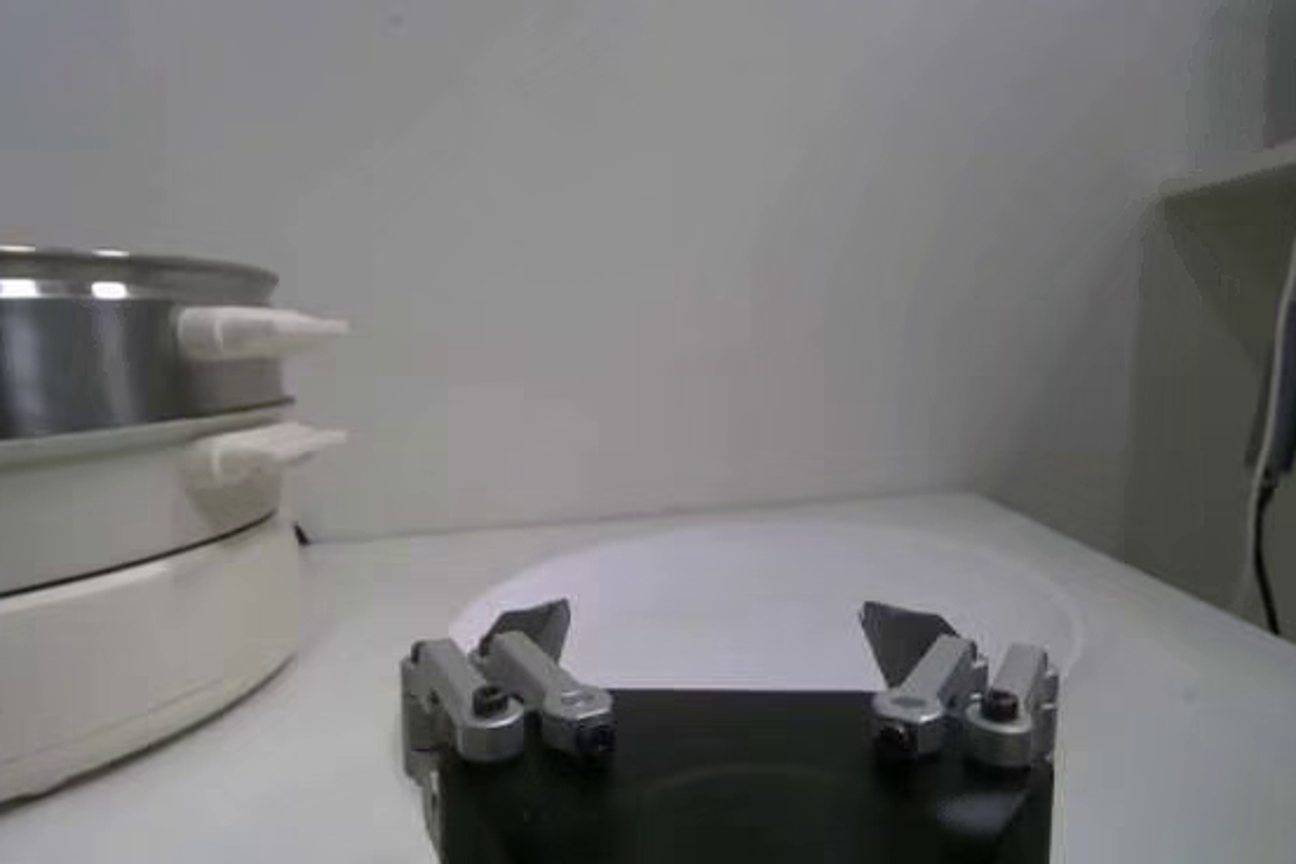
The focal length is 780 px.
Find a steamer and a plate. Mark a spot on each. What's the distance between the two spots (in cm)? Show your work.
Steamer: at (85, 473), depth ≈ 31.6 cm
Plate: at (768, 599), depth ≈ 47.9 cm
Offset across the image ≈ 31.0 cm
Depth offset = 47.9 − 31.6 = 16.3 cm
Total distance = √(offset across the image² + depth offset²) = √(31.0² + 16.3²) = 35.0 cm
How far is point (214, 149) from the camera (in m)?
0.679
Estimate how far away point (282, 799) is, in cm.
30.7
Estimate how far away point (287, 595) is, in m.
0.429
